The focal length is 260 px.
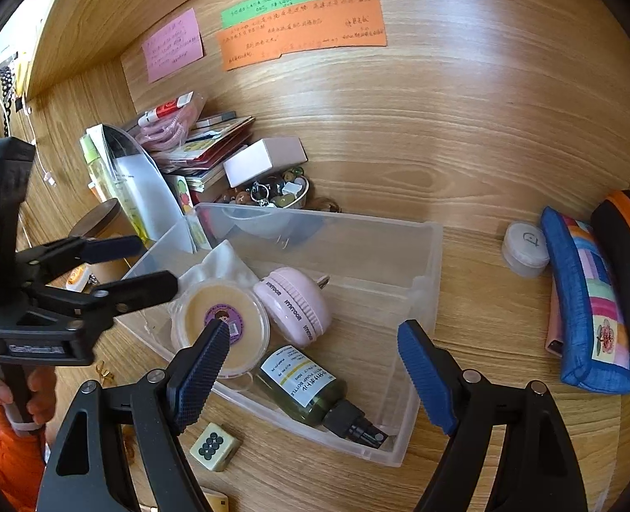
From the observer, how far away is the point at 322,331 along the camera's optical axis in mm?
177

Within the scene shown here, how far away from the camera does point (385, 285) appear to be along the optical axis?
0.24 m

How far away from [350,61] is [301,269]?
232 mm

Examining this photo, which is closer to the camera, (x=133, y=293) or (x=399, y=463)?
(x=399, y=463)

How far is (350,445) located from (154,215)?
1.244 ft

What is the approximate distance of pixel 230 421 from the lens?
16.5cm

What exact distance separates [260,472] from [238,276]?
0.17 meters

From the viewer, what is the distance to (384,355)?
0.19 m

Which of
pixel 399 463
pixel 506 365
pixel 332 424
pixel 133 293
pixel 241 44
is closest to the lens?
pixel 399 463

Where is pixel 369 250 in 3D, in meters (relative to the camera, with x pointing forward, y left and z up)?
(0.220, -0.047, 0.005)

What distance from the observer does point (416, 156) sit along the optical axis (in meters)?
0.25

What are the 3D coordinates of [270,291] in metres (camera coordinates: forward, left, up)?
(0.171, 0.030, -0.024)

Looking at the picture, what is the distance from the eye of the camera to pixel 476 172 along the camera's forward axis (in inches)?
9.10

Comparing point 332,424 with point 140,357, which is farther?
point 140,357

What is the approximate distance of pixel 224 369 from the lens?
0.484 feet

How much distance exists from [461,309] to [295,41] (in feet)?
1.07

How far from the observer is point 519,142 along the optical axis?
183 millimetres

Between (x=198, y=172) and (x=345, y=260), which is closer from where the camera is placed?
(x=345, y=260)

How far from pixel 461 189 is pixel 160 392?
0.31m

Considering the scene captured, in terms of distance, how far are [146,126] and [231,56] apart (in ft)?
0.50

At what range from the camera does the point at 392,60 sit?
19.2 cm

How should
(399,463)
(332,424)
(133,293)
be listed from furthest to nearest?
1. (332,424)
2. (133,293)
3. (399,463)

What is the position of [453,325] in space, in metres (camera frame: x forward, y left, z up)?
(0.197, -0.122, -0.061)
